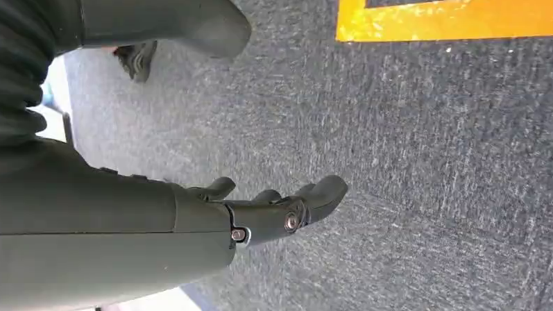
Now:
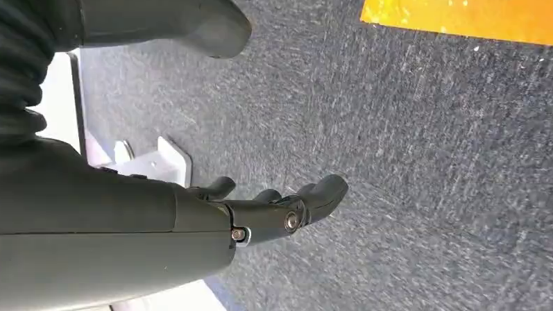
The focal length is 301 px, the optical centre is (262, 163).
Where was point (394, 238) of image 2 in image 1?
[404, 246]
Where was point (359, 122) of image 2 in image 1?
[350, 135]
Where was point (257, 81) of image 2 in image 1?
[246, 111]
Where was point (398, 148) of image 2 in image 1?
[392, 154]
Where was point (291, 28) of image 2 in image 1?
[272, 57]
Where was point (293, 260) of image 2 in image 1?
[305, 286]
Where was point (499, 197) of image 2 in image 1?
[500, 187]
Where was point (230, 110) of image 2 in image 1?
[222, 144]
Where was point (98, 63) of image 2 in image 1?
[89, 118]
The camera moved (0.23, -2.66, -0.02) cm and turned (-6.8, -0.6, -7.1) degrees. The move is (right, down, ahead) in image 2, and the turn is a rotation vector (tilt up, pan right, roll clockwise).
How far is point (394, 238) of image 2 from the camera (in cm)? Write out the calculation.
Match in image 1: (404, 246)
Lens distortion: small
Without the rotation = (404, 246) rotated by (6.8, 0.6, 7.1) degrees = (395, 226)
Disparity in y = 226 - 238 = -12 px
Pixels from centre = 226 - 163 = 63 px
Depth = (focal length * move down - pixels from centre * move ahead) / disparity = (301 * (-2.66) - 63 * (-0.02)) / (-12) = (-800.66 - (-1.26)) / (-12) = -799.4 / (-12) = 66.6 cm
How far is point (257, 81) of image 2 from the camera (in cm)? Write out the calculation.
Match in image 1: (246, 111)
Lens distortion: small
Without the rotation = (246, 111) rotated by (6.8, 0.6, 7.1) degrees = (258, 72)
Disparity in y = 72 - 81 = -9 px, too small to triangulate
Depth: about 91.8 cm
